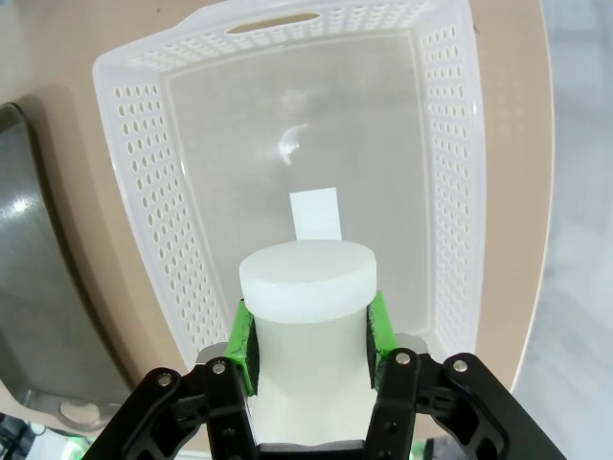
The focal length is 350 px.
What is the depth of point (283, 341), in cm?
12.4
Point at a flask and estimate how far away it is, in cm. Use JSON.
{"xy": [306, 278], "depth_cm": 12.1}
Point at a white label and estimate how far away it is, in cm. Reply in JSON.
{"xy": [316, 214], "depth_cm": 26.8}
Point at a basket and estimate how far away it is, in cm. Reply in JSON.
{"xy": [145, 192], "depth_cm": 20.4}
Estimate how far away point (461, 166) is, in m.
0.197
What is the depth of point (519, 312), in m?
0.305
